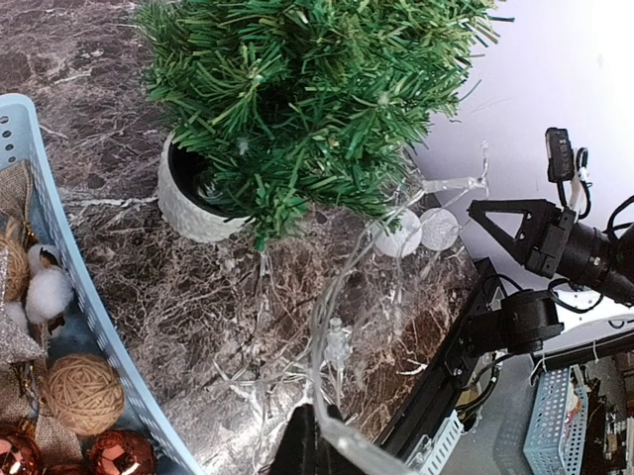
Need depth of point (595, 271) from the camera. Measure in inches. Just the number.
9.4
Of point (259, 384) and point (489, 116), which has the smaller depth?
point (259, 384)
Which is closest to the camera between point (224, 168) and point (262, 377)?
point (224, 168)
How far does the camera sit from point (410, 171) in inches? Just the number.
22.3
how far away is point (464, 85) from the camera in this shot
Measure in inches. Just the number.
21.3
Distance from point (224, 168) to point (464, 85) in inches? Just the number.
21.5
